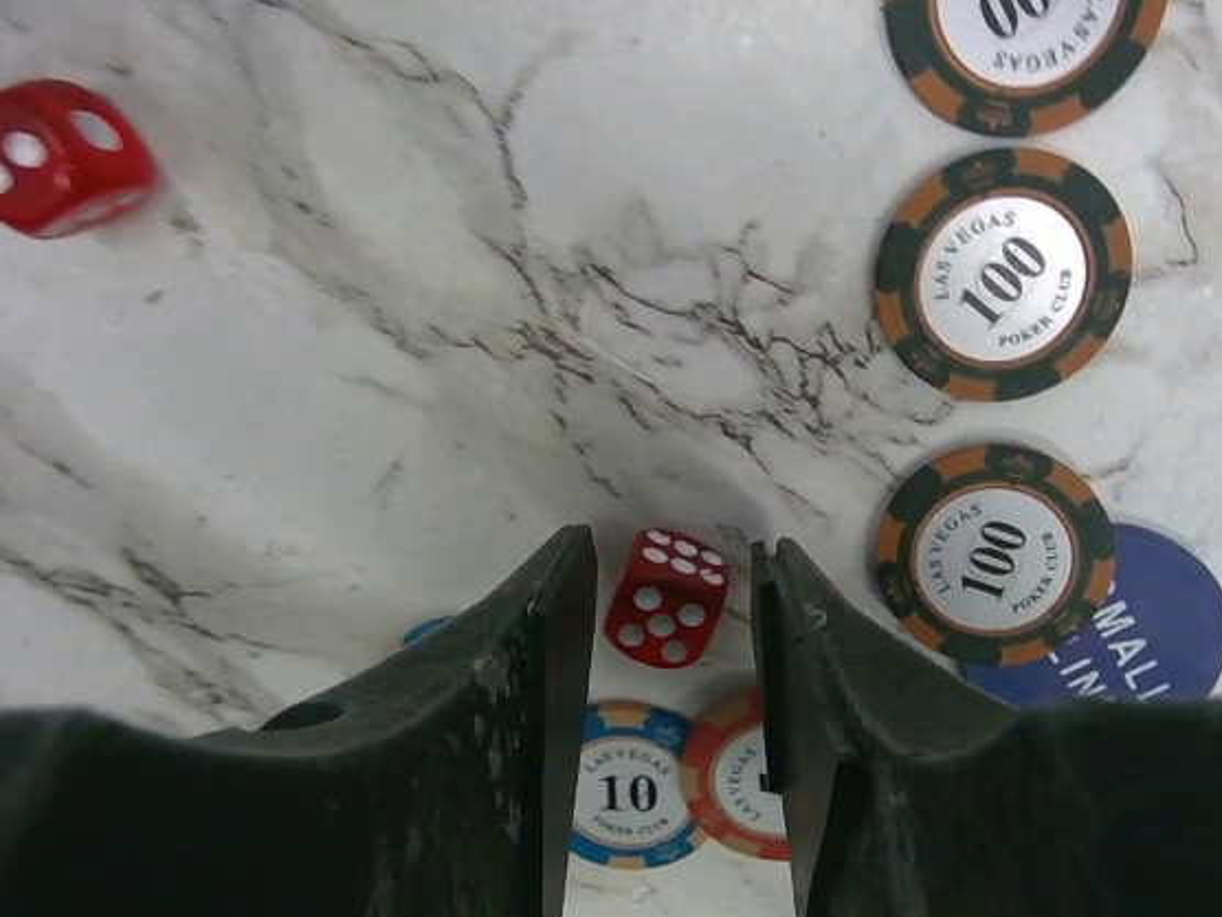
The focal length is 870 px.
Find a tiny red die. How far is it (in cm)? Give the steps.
Position in the image: (667, 599)
Opposite edges: (646, 662), (691, 538)
Size in pixels = sqrt((691 - 646)^2 + (662 - 538)^2) = 132 px
Actual size: about 2.3 cm
Distance from the camera = focal length * actual size / size in pixels = 870 * 2.3 / 132 = 15.2 cm
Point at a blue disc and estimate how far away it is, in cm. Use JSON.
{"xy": [1143, 627], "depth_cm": 15.5}
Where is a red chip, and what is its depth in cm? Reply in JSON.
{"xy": [739, 770], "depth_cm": 16.7}
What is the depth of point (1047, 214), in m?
0.133
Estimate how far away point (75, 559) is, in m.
0.163
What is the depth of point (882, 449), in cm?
14.9
